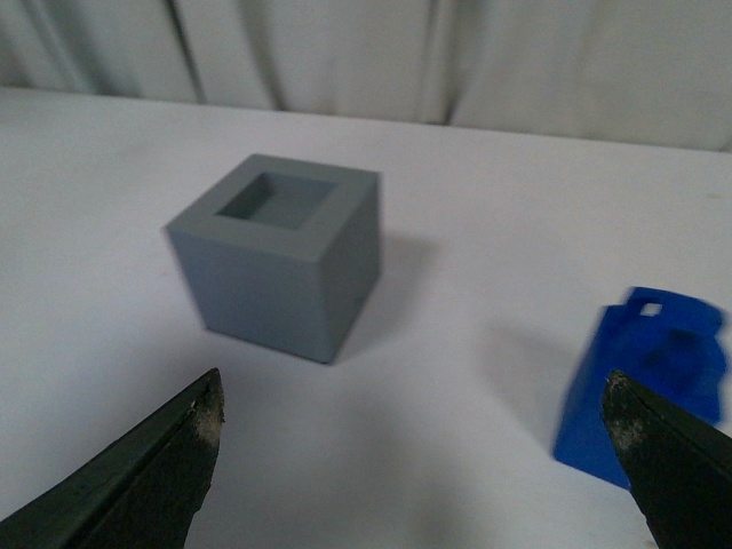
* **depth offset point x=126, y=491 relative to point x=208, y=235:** -17 centimetres
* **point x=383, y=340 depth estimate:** 29 centimetres
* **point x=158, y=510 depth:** 7 centimetres
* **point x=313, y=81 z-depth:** 54 centimetres
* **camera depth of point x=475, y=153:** 48 centimetres
